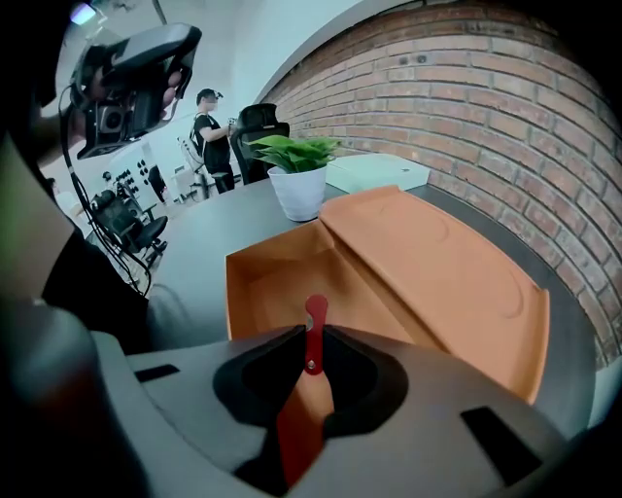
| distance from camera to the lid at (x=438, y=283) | 89 mm. |
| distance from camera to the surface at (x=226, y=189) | 1083 mm. |
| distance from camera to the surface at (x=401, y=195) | 186 mm. |
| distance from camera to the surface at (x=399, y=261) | 110 mm. |
